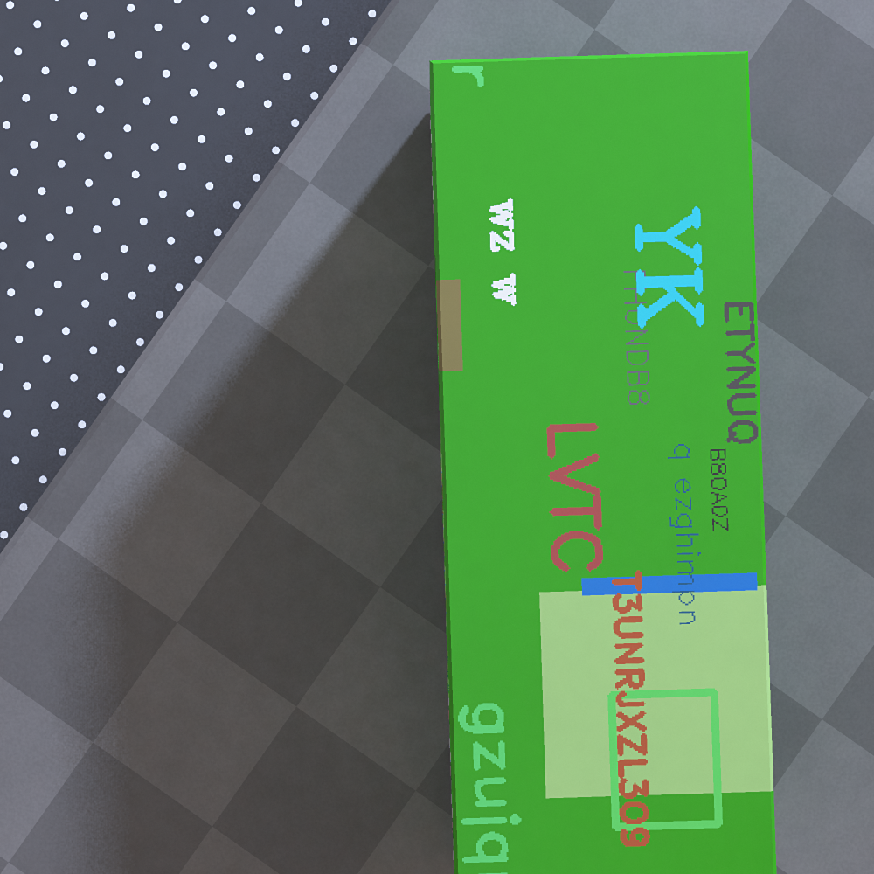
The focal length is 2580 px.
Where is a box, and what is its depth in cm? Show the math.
Position in the image: (601, 465)
Edges: (442, 472), (761, 462)
Size in pixels = √((761 − 442)² + (472 − 462)²) = 319 px
Physical size ≈ 7.1 cm
Distance from the camera = focal length × physical size ÷ size in pixels = 2580 × 7.1 ÷ 319 = 57.4 cm
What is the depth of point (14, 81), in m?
1.266
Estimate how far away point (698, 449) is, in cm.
57.5
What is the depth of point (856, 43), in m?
0.648
